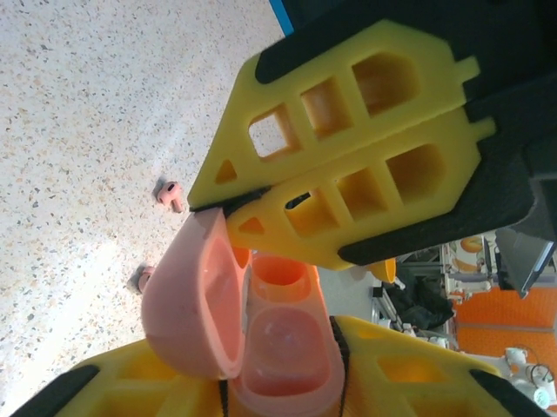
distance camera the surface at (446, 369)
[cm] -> 6cm
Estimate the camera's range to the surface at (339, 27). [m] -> 0.06m
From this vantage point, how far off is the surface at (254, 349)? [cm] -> 7cm
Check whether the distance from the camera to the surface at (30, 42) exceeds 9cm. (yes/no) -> yes
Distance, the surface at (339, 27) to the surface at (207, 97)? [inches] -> 14in
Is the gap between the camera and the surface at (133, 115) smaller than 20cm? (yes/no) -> no
